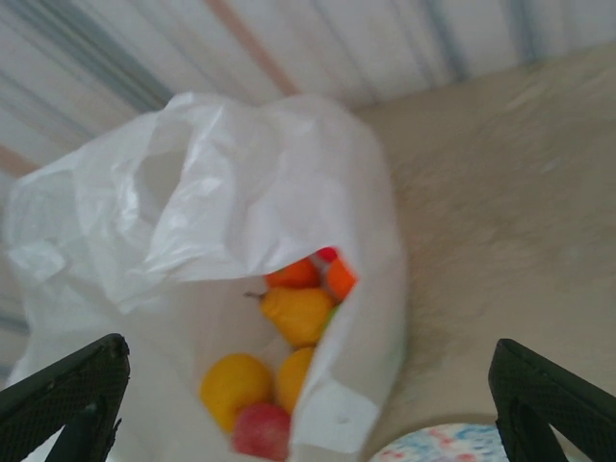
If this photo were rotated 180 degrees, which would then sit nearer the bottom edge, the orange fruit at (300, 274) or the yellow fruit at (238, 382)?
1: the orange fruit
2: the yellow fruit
1
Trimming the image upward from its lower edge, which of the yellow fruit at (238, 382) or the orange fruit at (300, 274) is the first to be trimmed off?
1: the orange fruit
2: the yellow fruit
2
